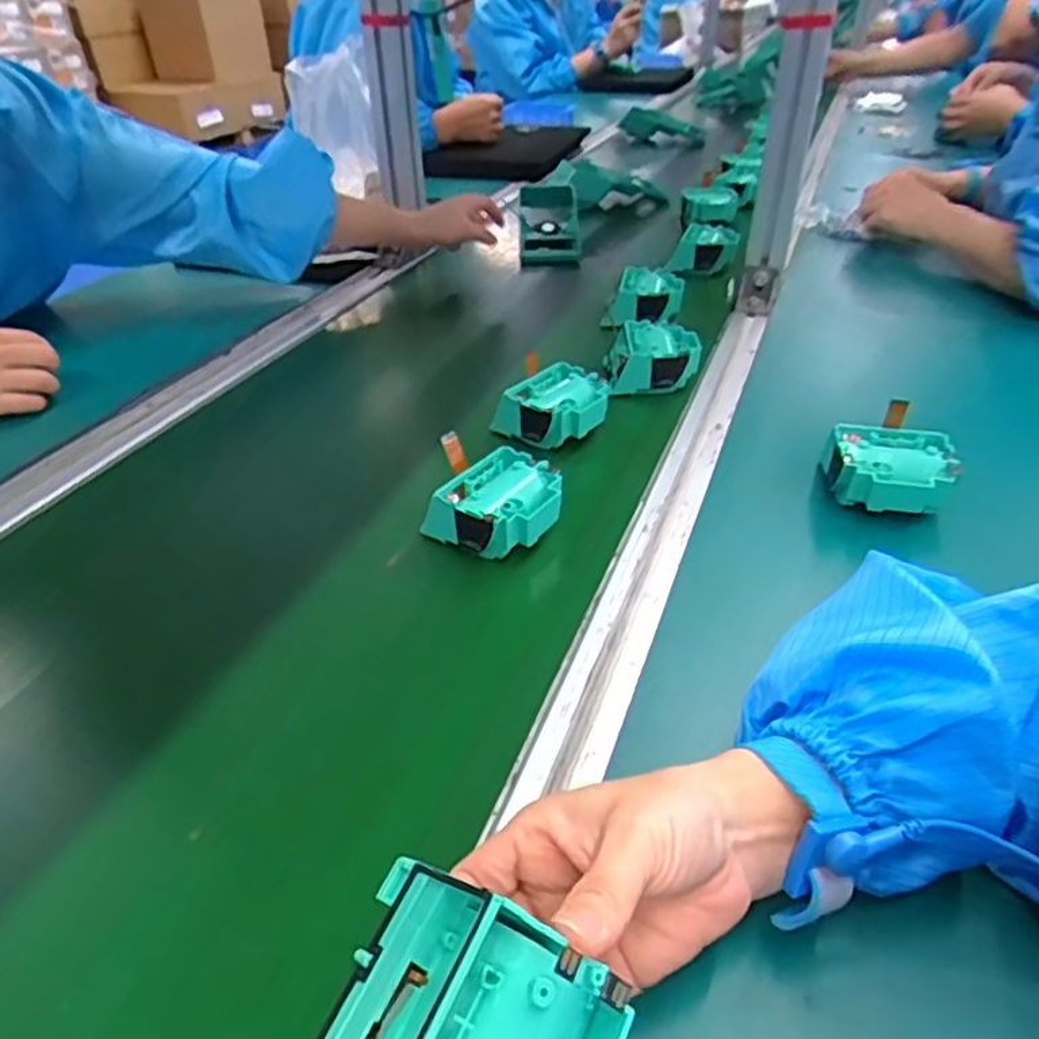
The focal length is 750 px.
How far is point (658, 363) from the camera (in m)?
0.662
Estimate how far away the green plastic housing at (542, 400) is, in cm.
60.6
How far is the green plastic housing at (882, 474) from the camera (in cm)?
51.5
